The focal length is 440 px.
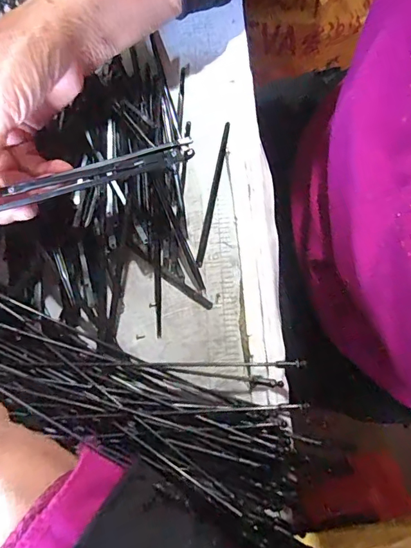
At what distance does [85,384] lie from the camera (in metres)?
0.252

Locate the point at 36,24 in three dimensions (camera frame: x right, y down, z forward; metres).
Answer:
(-0.084, -0.125, 0.202)

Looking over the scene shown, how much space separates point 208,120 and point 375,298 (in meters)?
0.156

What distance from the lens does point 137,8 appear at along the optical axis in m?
0.239

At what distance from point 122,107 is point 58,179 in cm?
7.1

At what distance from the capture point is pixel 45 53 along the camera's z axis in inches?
7.97

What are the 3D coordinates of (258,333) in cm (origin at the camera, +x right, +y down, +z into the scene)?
(3.1, 3.0, 26.8)

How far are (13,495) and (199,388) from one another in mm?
110

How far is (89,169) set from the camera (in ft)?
0.751

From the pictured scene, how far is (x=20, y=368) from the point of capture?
0.824ft

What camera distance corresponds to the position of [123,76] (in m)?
0.288

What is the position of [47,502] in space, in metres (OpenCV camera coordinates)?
(-0.057, 0.078, 0.178)

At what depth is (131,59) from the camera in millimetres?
289

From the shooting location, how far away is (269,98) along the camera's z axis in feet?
1.492

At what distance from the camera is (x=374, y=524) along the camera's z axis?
44.8 centimetres

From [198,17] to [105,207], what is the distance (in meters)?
0.160
